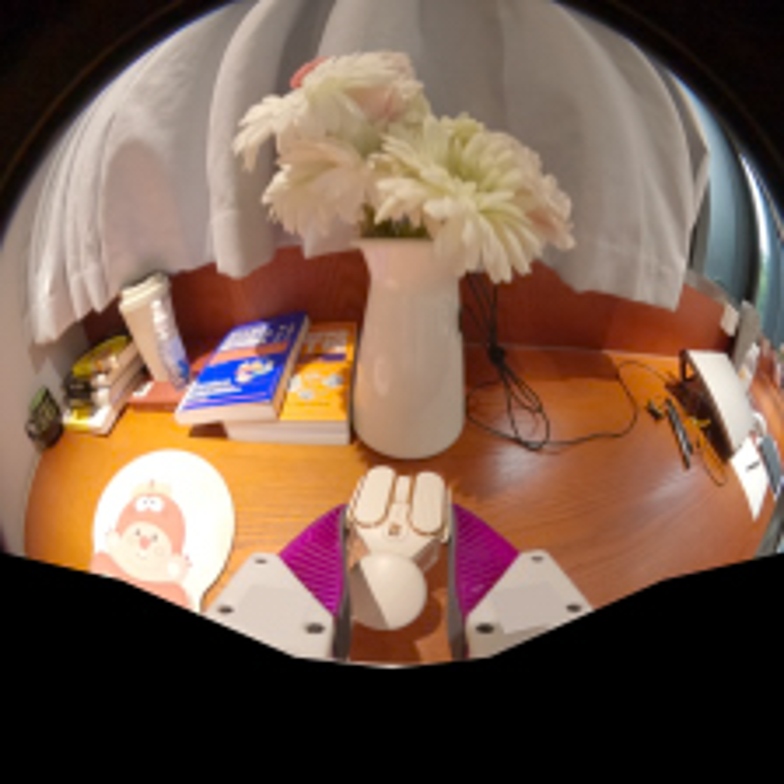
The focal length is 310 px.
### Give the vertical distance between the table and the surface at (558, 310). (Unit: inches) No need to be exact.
It's 3 in up.

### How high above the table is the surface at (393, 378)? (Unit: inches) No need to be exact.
Its height is 4 in.

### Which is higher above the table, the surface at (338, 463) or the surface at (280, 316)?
The surface at (280, 316) is higher.

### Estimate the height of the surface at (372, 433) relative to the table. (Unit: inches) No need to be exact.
Its height is 1 in.

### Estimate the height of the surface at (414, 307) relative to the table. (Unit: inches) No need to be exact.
Its height is 6 in.

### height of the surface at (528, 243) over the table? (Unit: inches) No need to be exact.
Its height is 9 in.

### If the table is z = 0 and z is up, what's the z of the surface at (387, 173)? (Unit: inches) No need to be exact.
It's 10 in up.

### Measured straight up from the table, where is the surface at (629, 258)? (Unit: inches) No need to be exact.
It's 9 in up.

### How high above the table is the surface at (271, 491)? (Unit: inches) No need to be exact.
Its height is 0 in.

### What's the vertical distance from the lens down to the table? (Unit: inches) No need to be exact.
The camera is at 10 in.

